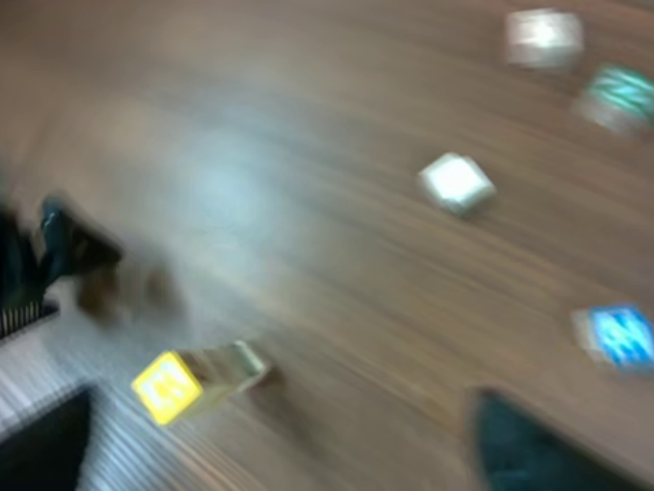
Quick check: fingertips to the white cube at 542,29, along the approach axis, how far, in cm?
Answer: 32.3
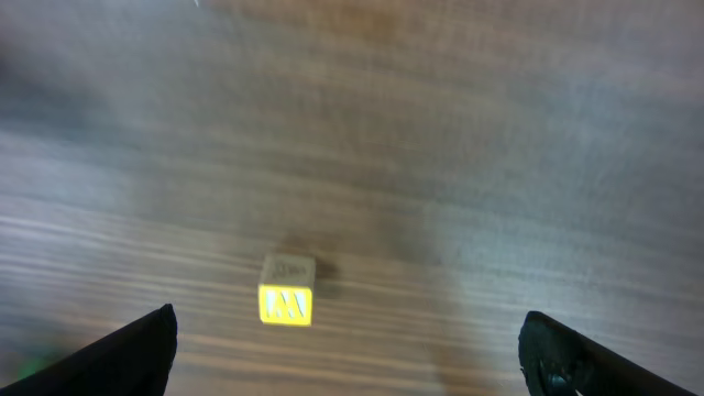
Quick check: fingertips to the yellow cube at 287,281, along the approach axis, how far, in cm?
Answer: 9.3
